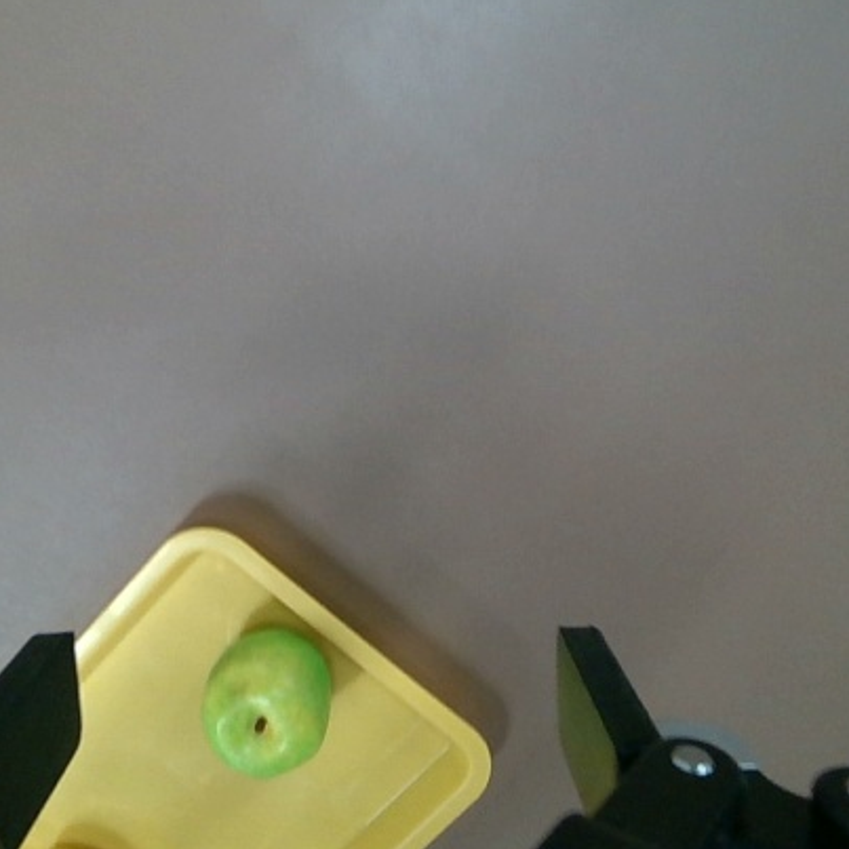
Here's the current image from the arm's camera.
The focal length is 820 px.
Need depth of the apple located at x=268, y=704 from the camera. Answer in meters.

0.471

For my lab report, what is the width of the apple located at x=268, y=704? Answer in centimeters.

7.5

